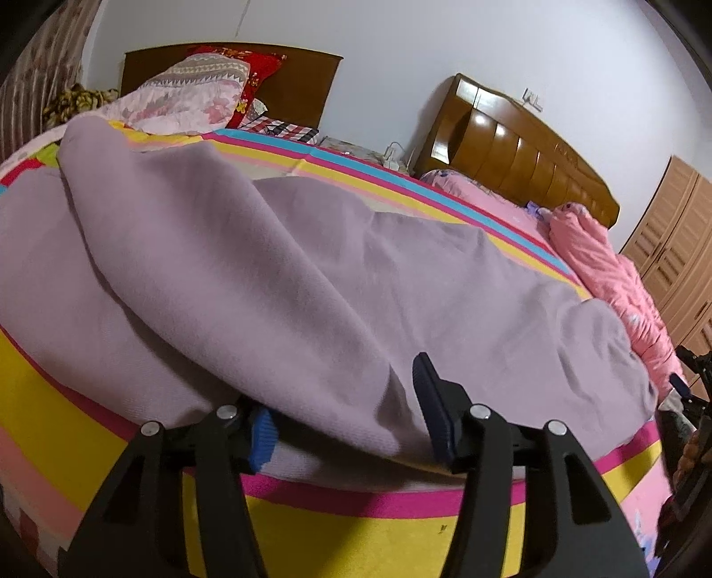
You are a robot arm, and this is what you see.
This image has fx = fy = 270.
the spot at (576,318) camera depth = 25.8 cm
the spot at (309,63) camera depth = 106.8 cm
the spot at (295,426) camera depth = 10.5 cm
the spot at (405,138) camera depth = 140.7 cm
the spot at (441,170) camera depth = 125.5 cm
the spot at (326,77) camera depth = 113.6 cm
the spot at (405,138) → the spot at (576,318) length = 147.6 cm
